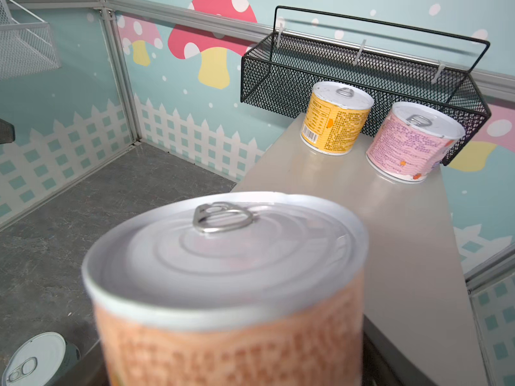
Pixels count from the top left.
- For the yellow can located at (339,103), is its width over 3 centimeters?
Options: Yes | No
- Yes
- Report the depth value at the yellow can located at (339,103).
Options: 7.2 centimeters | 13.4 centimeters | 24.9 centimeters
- 24.9 centimeters
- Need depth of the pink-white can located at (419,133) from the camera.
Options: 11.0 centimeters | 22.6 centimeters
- 22.6 centimeters
